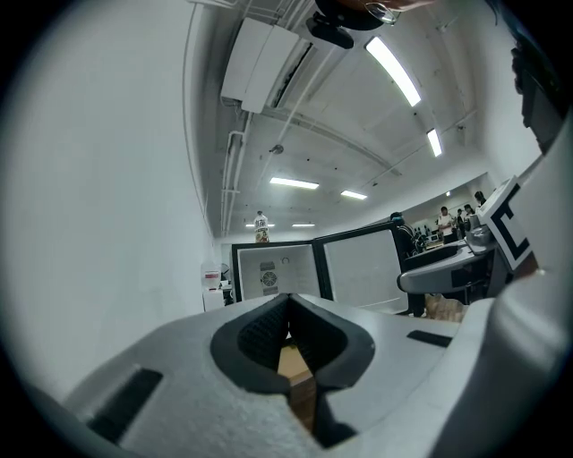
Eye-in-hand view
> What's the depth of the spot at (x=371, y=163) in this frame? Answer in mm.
Roughly 3543 mm
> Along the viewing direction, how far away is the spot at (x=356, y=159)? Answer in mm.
Roughly 3409 mm
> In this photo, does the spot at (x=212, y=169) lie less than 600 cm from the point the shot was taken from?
Yes
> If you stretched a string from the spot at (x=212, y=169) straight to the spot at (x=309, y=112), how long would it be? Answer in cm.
Roughly 253 cm
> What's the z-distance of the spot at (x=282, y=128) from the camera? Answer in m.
Roughly 2.36 m
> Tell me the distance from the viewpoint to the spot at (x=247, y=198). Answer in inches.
Roughly 187 in
